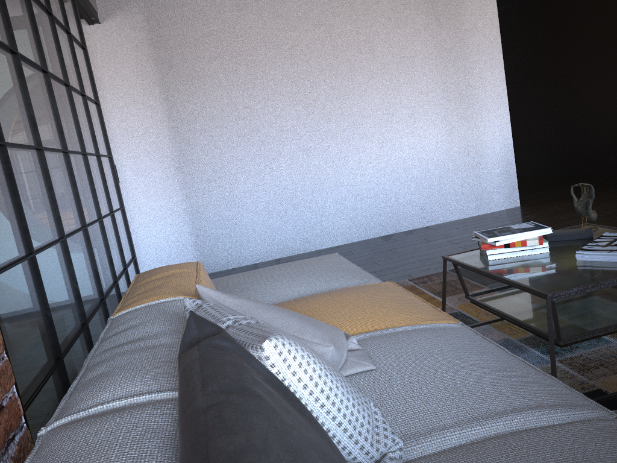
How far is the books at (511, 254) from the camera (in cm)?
231.4
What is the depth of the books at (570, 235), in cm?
237.8
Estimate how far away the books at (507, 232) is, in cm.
229.9
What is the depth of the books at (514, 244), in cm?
228.4
